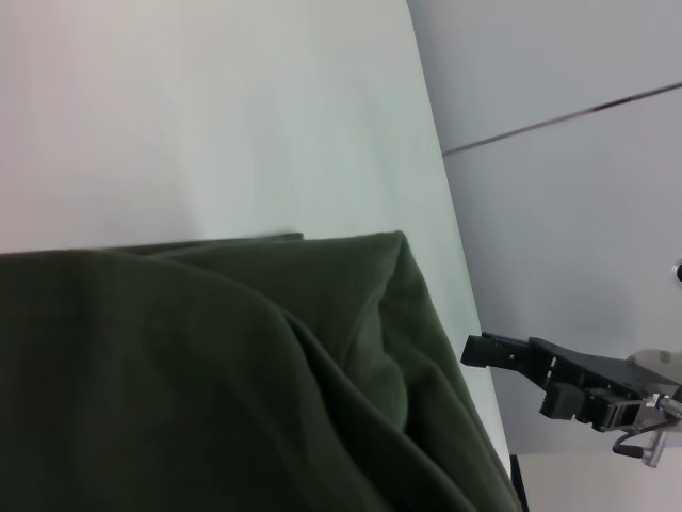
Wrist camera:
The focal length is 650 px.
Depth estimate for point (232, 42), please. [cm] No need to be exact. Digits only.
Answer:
44
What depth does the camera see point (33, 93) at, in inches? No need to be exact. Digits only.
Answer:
12
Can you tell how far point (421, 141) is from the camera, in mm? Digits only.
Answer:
717
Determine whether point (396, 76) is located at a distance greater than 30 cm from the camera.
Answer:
Yes
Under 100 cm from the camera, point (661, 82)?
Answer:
Yes
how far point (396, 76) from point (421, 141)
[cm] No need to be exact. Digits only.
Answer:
8
